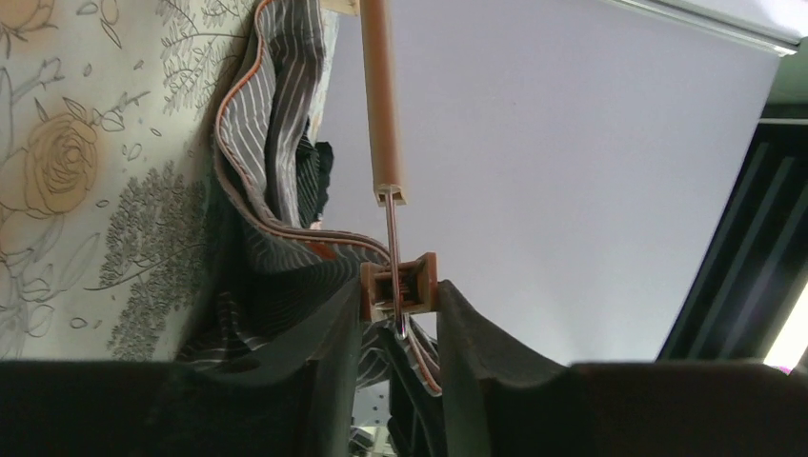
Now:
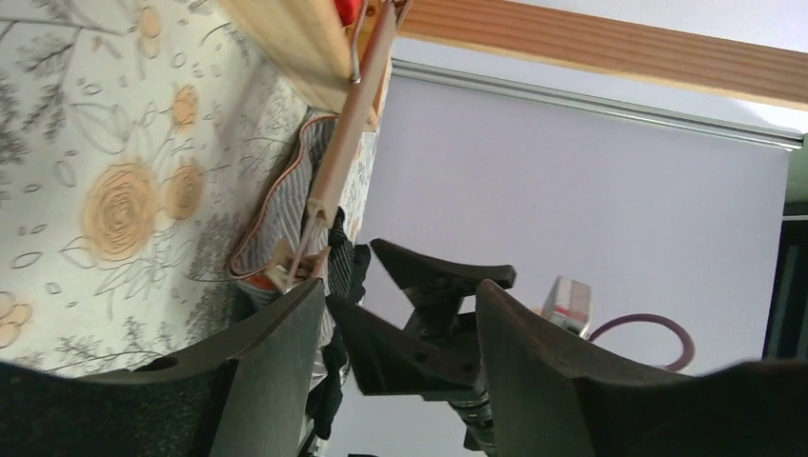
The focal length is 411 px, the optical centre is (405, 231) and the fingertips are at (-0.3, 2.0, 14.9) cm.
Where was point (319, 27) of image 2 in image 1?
out of view
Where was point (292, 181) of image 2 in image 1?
[248, 97]
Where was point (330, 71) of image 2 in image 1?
out of view
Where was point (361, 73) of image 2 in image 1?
out of view
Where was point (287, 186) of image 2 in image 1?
[240, 105]
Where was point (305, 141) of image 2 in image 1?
[263, 30]
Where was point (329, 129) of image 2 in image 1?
[297, 10]
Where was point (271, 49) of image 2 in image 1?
out of view
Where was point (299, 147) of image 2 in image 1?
[256, 41]
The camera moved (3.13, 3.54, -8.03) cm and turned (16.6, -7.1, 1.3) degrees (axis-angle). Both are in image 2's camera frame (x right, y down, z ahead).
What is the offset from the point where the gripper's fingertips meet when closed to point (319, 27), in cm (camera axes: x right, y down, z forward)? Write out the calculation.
Match in image 1: out of view, so can't triangulate
Estimated depth: about 19.3 cm
Right of the camera = (x - centre x) * depth / focal length = (319 - 405) * 19.3 / 411 = -4.0 cm
Down from the camera = (y - centre y) * depth / focal length = (27 - 231) * 19.3 / 411 = -9.6 cm
Offset = (right, down, depth) - fingertips = (-4.0, -9.6, 19.3) - (-0.3, 2.0, 14.9) = (-3.7, -11.6, 4.4) cm
If I closed now, would that point be between the fingertips? no
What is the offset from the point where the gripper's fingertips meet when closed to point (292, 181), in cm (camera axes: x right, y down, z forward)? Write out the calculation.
Match in image 1: (248, 97)
Lens distortion: small
With the camera's turn undone = (248, 97) rotated by (-16.6, 7.1, -1.3) degrees = (309, 226)
Parallax in y = 226 - 181 = 45 px
Pixels from centre = 226 - 231 = -5 px
Depth = (focal length * move down - pixels from centre * move ahead) / parallax = (411 * 3.54 - (-5) * (-8.03)) / 45 = (1454.94 - 40.15) / 45 = 1414.79 / 45 = 31.4 cm
Right of the camera = (x - centre x) * depth / focal length = (292 - 405) * 31.4 / 411 = -8.6 cm
Down from the camera = (y - centre y) * depth / focal length = (181 - 231) * 31.4 / 411 = -3.8 cm
Offset = (right, down, depth) - fingertips = (-8.6, -3.8, 31.4) - (-0.3, 2.0, 14.9) = (-8.3, -5.8, 16.5) cm
If I closed now, would that point be between the fingertips? no
